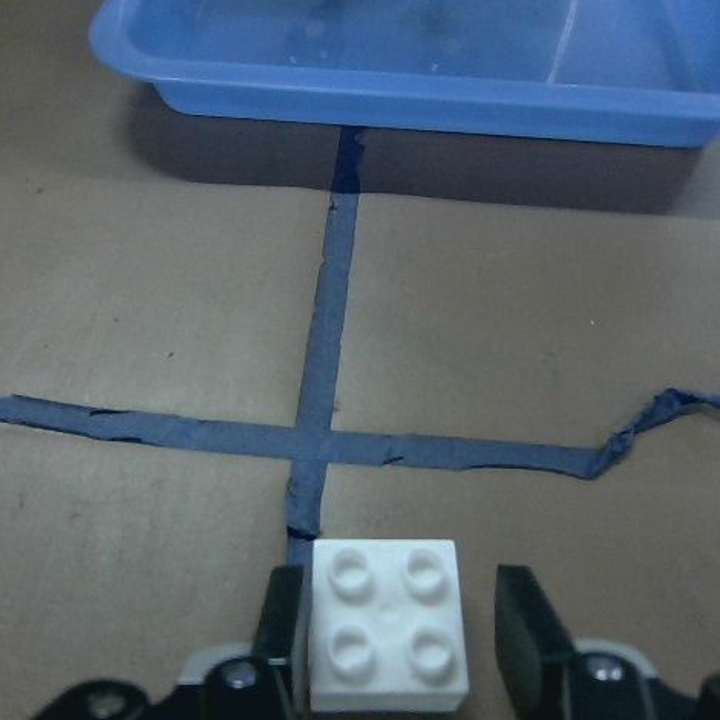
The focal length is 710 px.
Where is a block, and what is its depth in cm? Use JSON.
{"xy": [386, 651], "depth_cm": 14.4}
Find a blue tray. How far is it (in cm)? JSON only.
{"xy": [656, 65], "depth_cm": 31.0}
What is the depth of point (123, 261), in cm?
23.9
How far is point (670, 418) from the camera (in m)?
0.204
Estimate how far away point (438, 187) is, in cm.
26.2
